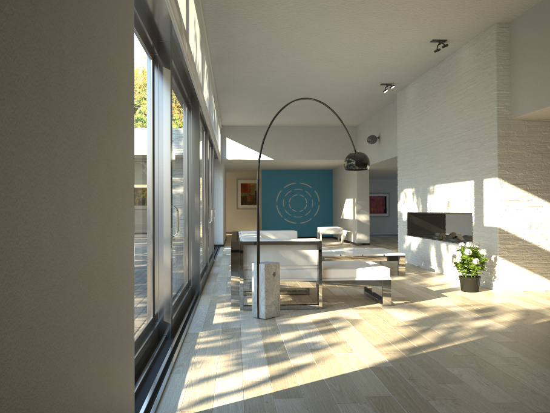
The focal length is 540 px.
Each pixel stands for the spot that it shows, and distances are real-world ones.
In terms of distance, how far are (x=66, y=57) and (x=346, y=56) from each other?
658 cm

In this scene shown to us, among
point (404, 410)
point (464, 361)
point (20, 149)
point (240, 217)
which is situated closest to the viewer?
point (20, 149)

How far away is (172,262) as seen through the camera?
4481mm

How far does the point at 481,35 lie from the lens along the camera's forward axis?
21.1ft

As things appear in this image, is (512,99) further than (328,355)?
Yes

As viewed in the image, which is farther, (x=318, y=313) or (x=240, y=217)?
(x=240, y=217)

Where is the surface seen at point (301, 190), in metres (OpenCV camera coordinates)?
(0.83, -0.51, 17.14)

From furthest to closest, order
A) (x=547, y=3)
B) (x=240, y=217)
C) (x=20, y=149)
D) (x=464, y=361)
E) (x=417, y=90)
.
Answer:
1. (x=240, y=217)
2. (x=417, y=90)
3. (x=547, y=3)
4. (x=464, y=361)
5. (x=20, y=149)

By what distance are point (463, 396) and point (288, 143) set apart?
11259 millimetres

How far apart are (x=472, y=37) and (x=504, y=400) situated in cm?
515

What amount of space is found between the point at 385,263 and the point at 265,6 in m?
5.16

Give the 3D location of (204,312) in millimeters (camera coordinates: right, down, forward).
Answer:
(-652, 972, 4949)

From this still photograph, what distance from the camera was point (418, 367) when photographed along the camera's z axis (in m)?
3.20

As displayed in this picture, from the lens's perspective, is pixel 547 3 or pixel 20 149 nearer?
pixel 20 149

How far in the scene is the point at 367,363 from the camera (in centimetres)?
329

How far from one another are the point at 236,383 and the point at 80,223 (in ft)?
6.08

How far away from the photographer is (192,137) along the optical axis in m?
5.88

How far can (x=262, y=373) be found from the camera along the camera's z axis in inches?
122

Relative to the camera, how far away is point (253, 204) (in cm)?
2086

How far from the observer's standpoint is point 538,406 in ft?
8.45

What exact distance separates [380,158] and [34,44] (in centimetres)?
1085

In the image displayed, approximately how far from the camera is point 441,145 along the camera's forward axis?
770 centimetres

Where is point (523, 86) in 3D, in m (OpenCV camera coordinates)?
(2.69, -1.30, 5.82)
